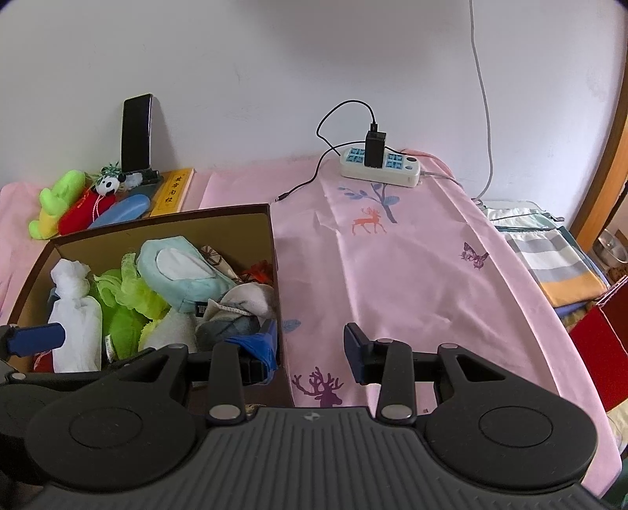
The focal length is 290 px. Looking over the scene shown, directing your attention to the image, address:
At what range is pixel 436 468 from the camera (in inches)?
1.55

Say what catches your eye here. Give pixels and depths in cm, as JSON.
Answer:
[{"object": "white power strip", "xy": [380, 166], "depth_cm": 54.2}, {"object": "brown cardboard box", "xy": [235, 225], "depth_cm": 32.6}]

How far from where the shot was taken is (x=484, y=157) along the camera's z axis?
69.4 centimetres

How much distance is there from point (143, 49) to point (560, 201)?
1.43 m

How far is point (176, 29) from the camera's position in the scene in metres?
0.38

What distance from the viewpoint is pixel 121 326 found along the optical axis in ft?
0.80

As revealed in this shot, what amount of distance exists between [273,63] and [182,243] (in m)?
0.42

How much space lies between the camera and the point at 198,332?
20.3 centimetres

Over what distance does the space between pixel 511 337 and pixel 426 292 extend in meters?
0.13

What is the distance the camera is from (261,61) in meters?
0.47

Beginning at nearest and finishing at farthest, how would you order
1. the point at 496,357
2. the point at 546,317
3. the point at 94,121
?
1. the point at 496,357
2. the point at 546,317
3. the point at 94,121

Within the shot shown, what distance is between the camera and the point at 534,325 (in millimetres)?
311

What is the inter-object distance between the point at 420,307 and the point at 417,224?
175 millimetres

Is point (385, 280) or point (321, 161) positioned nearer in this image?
point (385, 280)

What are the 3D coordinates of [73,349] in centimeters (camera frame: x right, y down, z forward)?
(-22.7, 8.7, 19.6)

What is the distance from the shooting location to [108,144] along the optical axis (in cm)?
50.1

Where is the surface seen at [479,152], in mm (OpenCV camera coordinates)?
(456, -290, 680)

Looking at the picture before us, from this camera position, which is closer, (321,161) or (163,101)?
(163,101)
